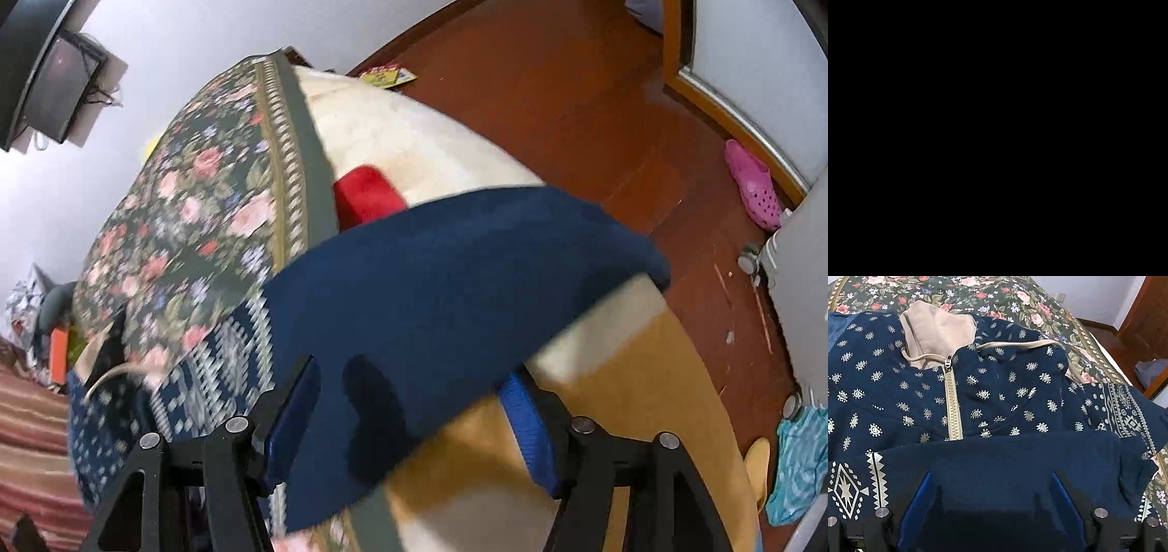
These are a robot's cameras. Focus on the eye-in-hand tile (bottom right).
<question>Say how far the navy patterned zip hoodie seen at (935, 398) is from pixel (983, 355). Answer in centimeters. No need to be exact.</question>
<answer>7 cm.</answer>
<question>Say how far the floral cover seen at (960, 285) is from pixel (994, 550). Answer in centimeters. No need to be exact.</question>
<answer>55 cm.</answer>
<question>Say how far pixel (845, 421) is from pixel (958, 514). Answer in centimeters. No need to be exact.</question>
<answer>12 cm.</answer>
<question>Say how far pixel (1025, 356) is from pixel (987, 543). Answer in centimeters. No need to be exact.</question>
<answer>18 cm.</answer>
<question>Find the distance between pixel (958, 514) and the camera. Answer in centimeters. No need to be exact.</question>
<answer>12 cm.</answer>
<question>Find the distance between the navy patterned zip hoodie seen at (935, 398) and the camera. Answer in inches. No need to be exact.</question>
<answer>8 in.</answer>
